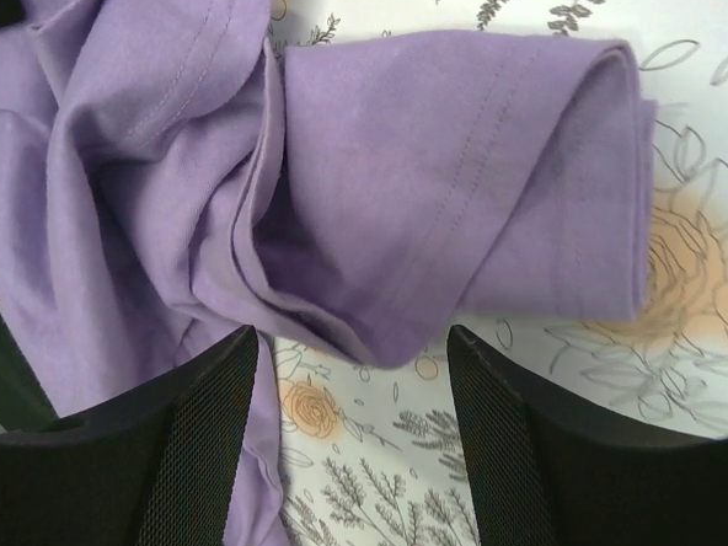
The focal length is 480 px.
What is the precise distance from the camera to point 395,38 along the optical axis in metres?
0.14

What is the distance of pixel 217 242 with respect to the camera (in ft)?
0.54

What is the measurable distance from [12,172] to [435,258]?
0.532 feet

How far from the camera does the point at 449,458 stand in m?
0.19

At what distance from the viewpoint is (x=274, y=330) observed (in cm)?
16.3

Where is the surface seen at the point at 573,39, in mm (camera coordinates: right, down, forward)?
(51, -57, 118)

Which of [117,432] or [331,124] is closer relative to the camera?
[117,432]

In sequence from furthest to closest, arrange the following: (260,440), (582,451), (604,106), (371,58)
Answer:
1. (260,440)
2. (371,58)
3. (604,106)
4. (582,451)

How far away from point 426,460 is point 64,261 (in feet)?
0.50

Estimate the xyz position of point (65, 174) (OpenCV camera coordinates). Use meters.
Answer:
(-0.096, -0.032, 0.153)

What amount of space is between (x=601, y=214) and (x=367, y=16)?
0.322 ft

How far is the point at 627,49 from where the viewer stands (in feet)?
0.38

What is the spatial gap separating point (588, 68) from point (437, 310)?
0.08 m

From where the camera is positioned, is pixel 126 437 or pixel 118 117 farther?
pixel 118 117

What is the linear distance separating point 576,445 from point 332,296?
11.7 centimetres

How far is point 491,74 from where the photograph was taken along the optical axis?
129 mm

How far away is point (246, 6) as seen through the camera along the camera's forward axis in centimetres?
14.9

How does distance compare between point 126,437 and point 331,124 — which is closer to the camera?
point 126,437

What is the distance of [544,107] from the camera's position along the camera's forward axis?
0.12 meters

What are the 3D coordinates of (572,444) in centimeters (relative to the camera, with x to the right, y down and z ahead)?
(2.8, 2.3, 6.5)

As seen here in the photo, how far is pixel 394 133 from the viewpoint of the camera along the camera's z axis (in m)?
0.15

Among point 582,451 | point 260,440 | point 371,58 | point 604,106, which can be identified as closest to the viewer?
point 582,451

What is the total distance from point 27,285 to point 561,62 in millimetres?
202
